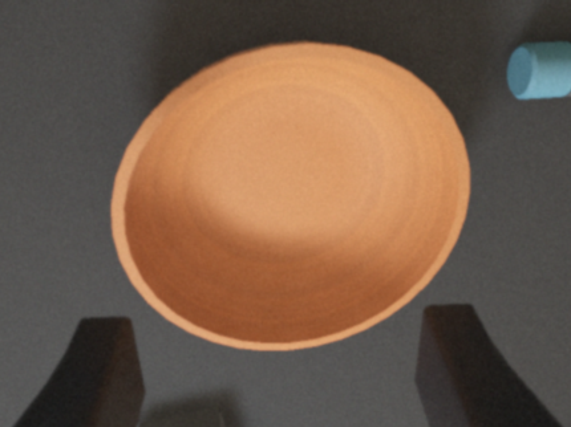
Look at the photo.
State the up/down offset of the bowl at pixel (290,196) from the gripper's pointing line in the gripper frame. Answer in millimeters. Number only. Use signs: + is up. +1
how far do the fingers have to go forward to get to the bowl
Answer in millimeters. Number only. 72
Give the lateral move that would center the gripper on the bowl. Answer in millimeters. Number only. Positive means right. +5
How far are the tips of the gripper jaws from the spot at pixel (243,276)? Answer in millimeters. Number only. 72
